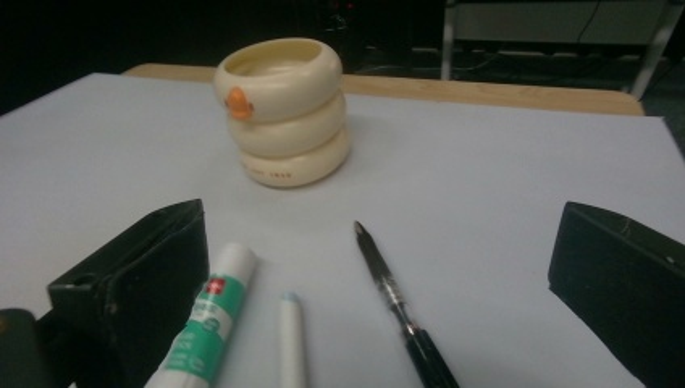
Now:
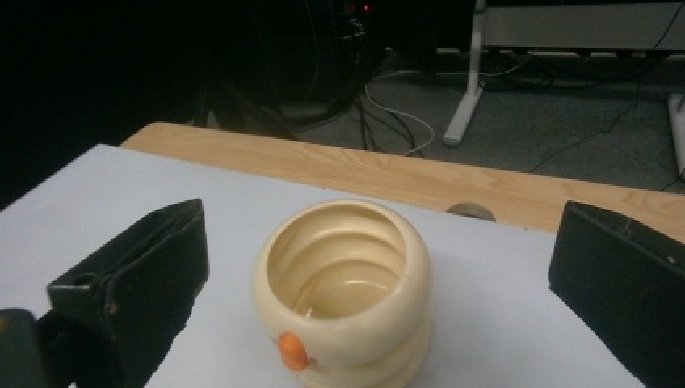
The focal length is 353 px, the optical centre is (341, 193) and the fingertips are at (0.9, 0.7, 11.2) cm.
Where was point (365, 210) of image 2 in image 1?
[300, 45]
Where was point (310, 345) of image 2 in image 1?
[250, 92]
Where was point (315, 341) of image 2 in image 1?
[253, 89]
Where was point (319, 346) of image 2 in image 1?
[255, 93]
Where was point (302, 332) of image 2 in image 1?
[245, 84]
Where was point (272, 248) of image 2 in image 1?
[231, 59]
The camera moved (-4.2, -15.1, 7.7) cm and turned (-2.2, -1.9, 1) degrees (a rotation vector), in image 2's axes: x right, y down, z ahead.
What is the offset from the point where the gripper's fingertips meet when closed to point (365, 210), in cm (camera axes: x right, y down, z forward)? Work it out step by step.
Match in image 1: (300, 45)
Lens distortion: small
With the camera's turn undone = (300, 45) rotated by (2.2, 1.9, -1) degrees = (309, 30)
Shift in y = 30 - 210 = -180 px
Pixels from centre = 30 - 193 = -163 px
Depth = (focal length * move down - pixels from centre * move ahead) / shift = (353 * (-15.1) - (-163) * 7.7) / (-180) = (-5330.3 - (-1255.1)) / (-180) = -4075.2 / (-180) = 22.6 cm
Right of the camera = (x - centre x) * depth / focal length = (365 - 341) * 22.6 / 353 = 1.5 cm
Down from the camera = (y - centre y) * depth / focal length = (210 - 193) * 22.6 / 353 = 1.1 cm
From the fingertips = (right, down, depth) - fingertips = (1.5, 1.1, 22.6) - (0.9, 0.7, 11.2) = (0.6, 0.4, 11.4) cm
Between the fingers? no
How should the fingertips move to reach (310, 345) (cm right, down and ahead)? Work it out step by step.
Match in image 1: (250, 92)
Lens distortion: small
With the camera's turn undone = (250, 92) rotated by (2.2, 1.9, -1) degrees = (260, 80)
Shift in y = 80 - 345 = -265 px
Pixels from centre = 80 - 193 = -113 px
Depth = (focal length * move down - pixels from centre * move ahead) / shift = (353 * (-15.1) - (-113) * 7.7) / (-265) = (-5330.3 - (-870.1)) / (-265) = -4460.2 / (-265) = 16.8 cm
Right of the camera = (x - centre x) * depth / focal length = (310 - 341) * 16.8 / 353 = -1.5 cm
Down from the camera = (y - centre y) * depth / focal length = (345 - 193) * 16.8 / 353 = 7.2 cm
From the fingertips = (right, down, depth) - fingertips = (-1.5, 7.2, 16.8) - (0.9, 0.7, 11.2) = (-2.4, 6.5, 5.6) cm
Between the fingers? no
